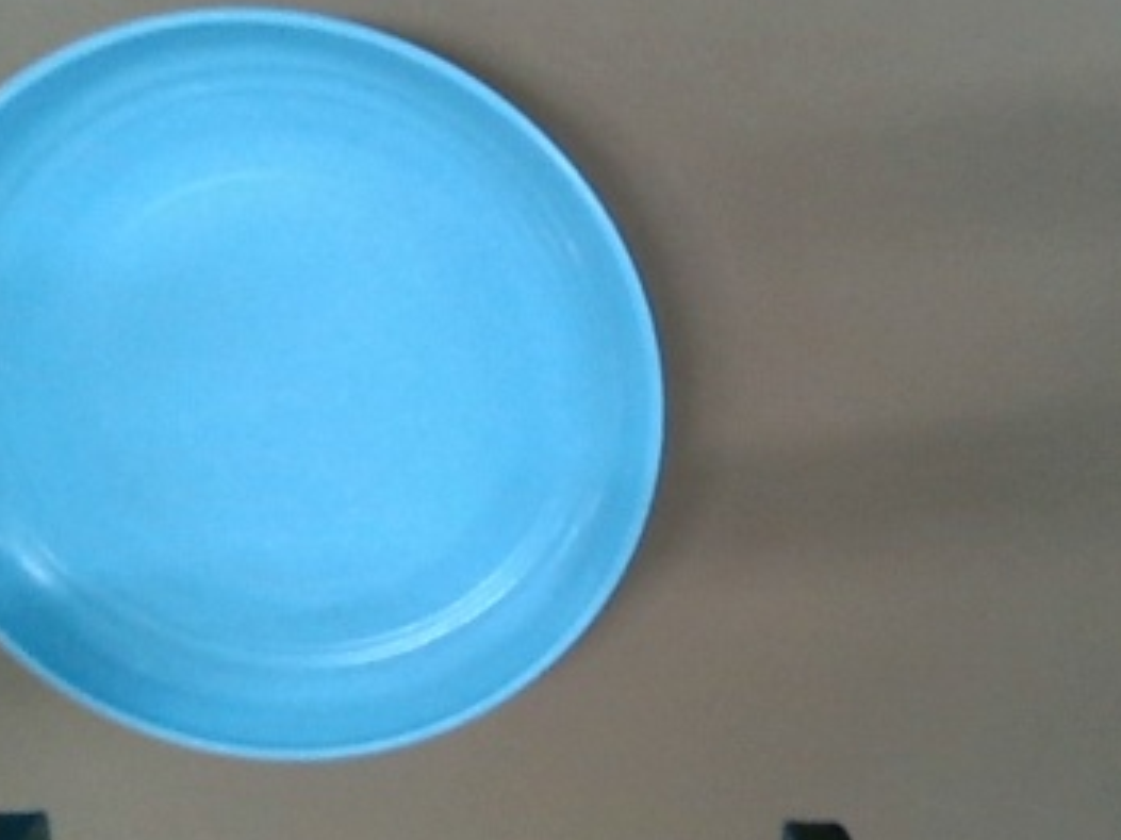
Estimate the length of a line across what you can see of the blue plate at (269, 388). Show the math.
Actual size ≈ 20.0 cm
Opposite edges: (266, 11), (266, 755)
Size in pixels = 755 - 11 = 744 px
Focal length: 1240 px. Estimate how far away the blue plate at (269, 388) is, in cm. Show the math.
Depth = focal length × actual size / size in pixels = 1240 × 20.0 / 744 = 33.3 cm
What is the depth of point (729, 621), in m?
0.355
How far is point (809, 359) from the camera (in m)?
0.329
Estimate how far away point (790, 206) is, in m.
0.316
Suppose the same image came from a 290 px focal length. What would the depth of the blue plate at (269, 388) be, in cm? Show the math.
Depth = focal length × actual size / size in pixels = 290 × 20.0 / 744 = 7.8 cm
